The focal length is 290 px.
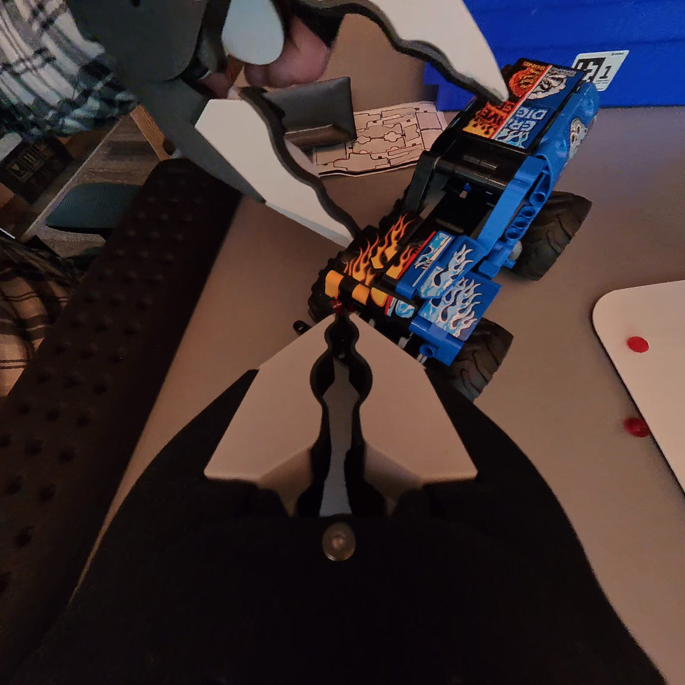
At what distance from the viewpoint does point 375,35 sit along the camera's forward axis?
0.402 metres

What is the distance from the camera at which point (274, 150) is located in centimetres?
12.9

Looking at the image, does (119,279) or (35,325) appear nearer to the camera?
(119,279)

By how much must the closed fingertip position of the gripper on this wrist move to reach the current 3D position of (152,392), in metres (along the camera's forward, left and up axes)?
(0.053, 0.136, -0.051)

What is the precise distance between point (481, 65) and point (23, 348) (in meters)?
0.358

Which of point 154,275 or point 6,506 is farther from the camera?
point 154,275

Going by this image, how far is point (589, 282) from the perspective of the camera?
21.3 cm

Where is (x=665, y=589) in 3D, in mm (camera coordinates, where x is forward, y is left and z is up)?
(140, -158, -121)

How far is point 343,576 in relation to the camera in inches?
1.79

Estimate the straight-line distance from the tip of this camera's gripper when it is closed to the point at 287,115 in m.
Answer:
0.289

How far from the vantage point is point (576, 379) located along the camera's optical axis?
186mm

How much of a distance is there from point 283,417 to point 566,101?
18.1 centimetres

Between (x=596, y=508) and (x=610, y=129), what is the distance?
0.343 m

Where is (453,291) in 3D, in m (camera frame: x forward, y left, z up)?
(0.127, -0.049, 0.022)

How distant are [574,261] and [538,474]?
0.747 ft

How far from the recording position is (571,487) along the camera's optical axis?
162 mm

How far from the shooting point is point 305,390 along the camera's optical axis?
8.6cm

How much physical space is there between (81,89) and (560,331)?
37.5 centimetres

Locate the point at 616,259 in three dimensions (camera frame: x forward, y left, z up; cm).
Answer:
(21.9, -20.9, 6.3)

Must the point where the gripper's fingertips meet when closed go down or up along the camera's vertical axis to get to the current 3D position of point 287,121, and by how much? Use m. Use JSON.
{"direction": "up", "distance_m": 0.222}

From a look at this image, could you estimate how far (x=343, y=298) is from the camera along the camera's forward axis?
0.148 meters

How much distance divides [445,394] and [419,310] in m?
0.051

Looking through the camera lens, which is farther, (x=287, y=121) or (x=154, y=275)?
(x=287, y=121)

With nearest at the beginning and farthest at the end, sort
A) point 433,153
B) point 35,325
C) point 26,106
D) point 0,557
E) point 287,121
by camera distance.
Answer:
point 433,153 < point 0,557 < point 26,106 < point 35,325 < point 287,121

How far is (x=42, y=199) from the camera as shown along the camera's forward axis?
60.61 inches

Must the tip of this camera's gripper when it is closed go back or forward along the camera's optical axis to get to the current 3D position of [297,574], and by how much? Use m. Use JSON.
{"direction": "back", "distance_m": 0.107}

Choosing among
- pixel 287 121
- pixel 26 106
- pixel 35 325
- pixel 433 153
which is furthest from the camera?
pixel 287 121
